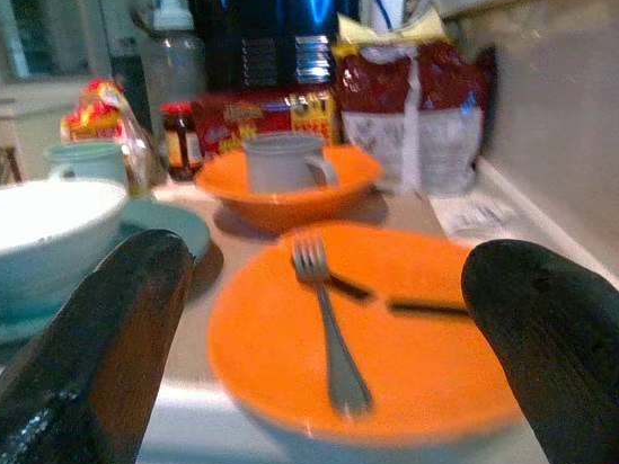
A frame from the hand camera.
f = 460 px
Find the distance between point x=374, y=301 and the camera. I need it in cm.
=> around 29.8cm
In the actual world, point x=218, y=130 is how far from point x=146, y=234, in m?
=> around 0.479m
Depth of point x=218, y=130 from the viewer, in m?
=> around 0.547m
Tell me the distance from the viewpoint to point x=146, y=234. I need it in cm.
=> around 9.0cm
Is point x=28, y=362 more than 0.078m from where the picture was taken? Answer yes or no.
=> no
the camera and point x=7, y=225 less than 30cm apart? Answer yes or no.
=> no
